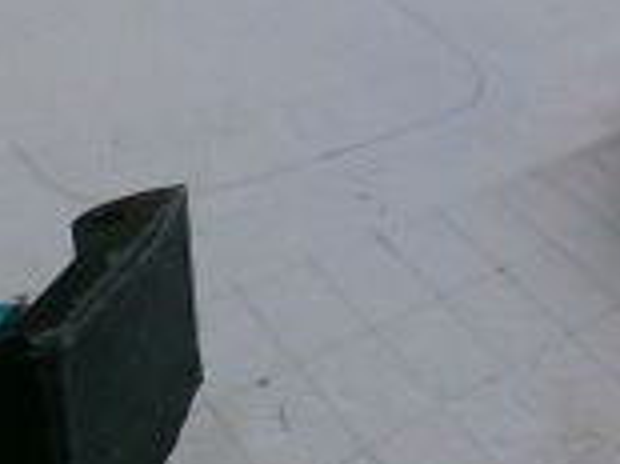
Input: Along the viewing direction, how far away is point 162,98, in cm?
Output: 24.7cm
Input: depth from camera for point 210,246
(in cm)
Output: 20.5cm
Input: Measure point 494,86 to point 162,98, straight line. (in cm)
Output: 10.4cm
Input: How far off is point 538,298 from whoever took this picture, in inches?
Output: 8.0in
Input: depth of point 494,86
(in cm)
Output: 27.5cm
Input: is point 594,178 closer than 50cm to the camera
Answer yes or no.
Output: Yes
